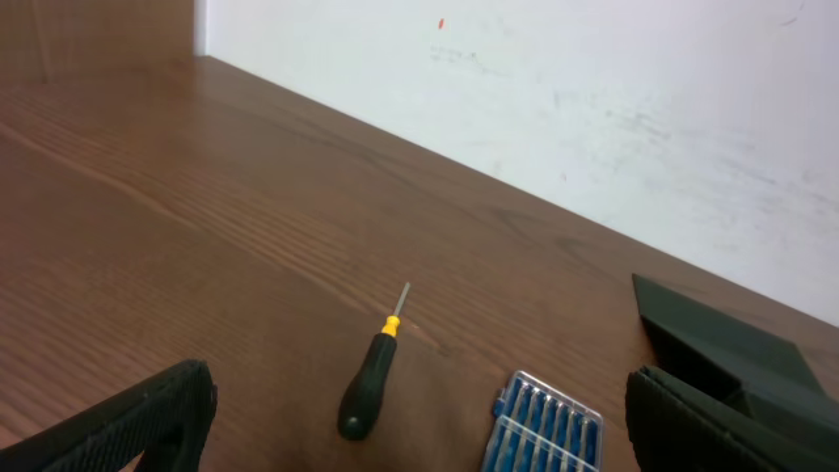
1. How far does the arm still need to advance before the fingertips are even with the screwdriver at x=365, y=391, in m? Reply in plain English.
The approach-axis offset between the TCP and the screwdriver at x=365, y=391 is 0.120 m.
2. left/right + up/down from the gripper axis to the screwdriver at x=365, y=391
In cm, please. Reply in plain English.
The alignment correction needed for the screwdriver at x=365, y=391 in gripper coordinates is 3.5 cm to the left and 12.6 cm down.
